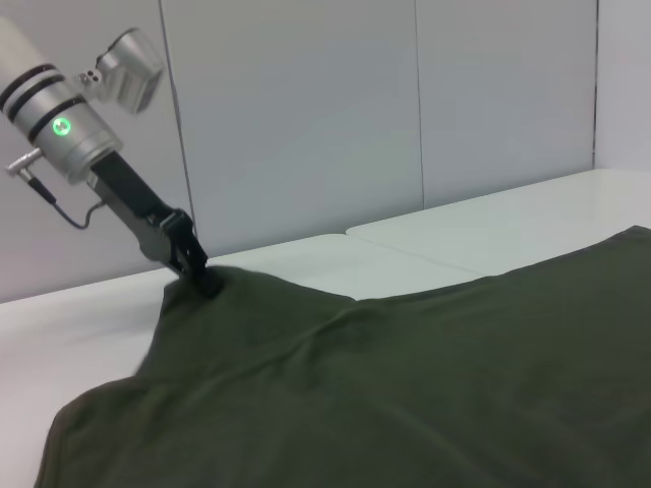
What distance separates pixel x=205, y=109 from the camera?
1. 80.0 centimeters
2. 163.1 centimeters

1

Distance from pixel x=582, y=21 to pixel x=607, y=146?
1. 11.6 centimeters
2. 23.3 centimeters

2

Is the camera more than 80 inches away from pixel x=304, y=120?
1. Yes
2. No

2

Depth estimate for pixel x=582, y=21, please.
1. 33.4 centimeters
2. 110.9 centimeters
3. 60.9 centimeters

2

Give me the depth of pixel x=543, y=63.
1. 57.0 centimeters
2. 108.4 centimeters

2

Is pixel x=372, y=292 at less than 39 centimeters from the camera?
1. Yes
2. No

2

